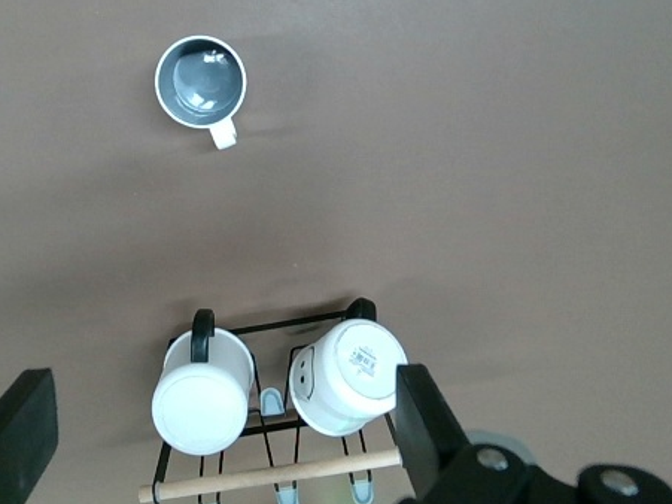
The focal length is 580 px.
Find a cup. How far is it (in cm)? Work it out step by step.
Pixel: (198, 75)
Opposite edges: (192, 126), (208, 36)
Span in pixels = sqrt((208 - 192)^2 + (126 - 36)^2) = 91 px
Actual span: about 8.8 cm
Depth = focal length * actual span / span in pixels = 580 * 8.8 / 91 = 56.1 cm
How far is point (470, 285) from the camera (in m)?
0.641
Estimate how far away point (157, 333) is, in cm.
64.9
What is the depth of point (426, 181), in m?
0.621
